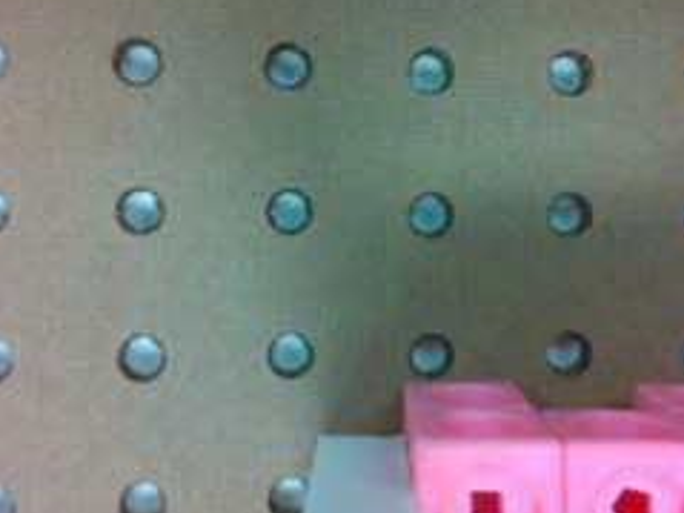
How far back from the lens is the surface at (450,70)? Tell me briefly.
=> Approximately 15.5 centimetres.
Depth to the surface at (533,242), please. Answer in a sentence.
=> I'd estimate 15.7 centimetres.
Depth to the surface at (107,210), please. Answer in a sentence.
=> It's roughly 15.2 centimetres from the lens.
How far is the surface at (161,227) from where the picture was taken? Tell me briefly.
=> About 15.3 centimetres from the camera.
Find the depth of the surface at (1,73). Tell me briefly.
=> Estimated at 15.1 centimetres.
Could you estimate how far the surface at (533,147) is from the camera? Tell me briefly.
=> 15.6 centimetres.
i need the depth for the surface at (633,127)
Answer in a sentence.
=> I'd estimate 15.7 centimetres.
